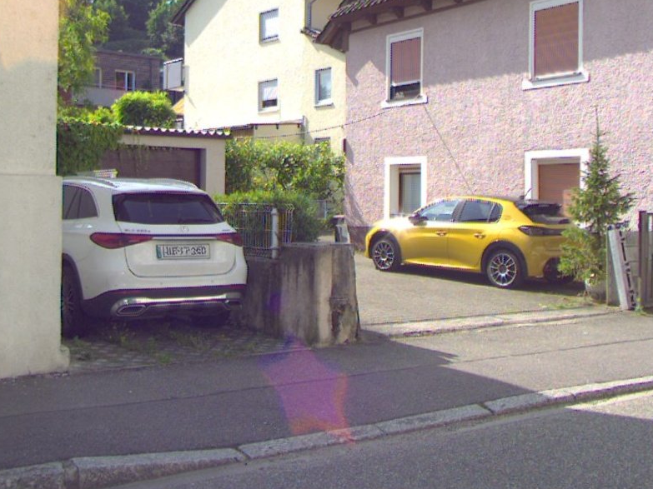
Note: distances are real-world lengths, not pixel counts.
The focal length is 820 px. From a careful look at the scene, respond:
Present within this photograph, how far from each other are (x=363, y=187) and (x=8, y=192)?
13138 mm

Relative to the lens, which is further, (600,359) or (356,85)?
(356,85)

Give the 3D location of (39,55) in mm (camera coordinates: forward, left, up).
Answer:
(6492, 2379, 1505)

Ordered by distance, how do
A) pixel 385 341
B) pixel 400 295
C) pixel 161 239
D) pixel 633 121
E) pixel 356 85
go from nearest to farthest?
pixel 161 239, pixel 385 341, pixel 400 295, pixel 633 121, pixel 356 85

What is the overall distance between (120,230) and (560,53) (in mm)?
10069

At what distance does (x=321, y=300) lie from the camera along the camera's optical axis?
8461 mm

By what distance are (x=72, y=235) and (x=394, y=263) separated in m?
8.64

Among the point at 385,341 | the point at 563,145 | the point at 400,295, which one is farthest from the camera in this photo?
the point at 563,145

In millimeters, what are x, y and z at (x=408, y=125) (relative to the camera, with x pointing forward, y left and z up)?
(17920, -1705, 2455)

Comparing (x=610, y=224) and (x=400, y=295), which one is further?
(x=610, y=224)

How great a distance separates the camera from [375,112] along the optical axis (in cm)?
1865

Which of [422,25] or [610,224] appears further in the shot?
[422,25]

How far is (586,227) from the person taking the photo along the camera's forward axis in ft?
42.5

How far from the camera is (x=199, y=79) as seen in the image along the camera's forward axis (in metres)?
35.6

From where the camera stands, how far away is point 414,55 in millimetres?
17703

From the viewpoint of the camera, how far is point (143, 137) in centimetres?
1463

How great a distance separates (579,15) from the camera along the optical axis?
14895 mm

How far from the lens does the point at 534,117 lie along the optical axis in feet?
51.2

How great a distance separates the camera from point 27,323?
6511 mm

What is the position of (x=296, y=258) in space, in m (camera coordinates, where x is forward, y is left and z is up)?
(8.47, 0.32, -0.14)

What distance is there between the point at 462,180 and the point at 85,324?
1001cm

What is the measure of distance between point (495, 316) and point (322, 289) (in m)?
2.76

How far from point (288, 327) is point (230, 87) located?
2667cm
